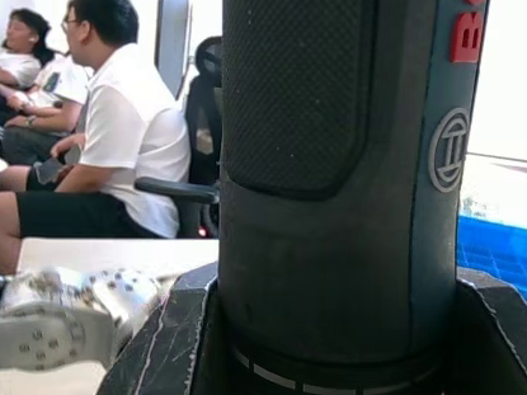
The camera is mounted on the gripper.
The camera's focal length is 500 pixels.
Tell me the distance from the viewpoint to the round emblem at (x=448, y=150). Give it in centimetres.
=> approx. 6.4 cm
What is the longest measurement of the round emblem at (x=448, y=150)? Give it in centimetres.
=> approx. 1.1 cm
